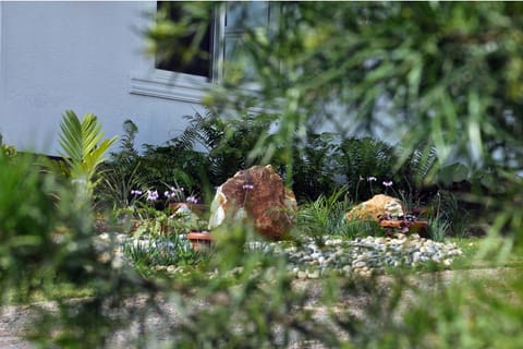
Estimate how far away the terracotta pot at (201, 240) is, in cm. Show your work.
Edge pixels: (187, 239), (212, 239)
Physical span ≈ 21.5 cm
Span in the image = 212 − 187 = 25 px
Focal length ≈ 1690 px
Depth = focal length × physical span ÷ span in the image = 1690 × 21.5 ÷ 25 = 1453.4 cm
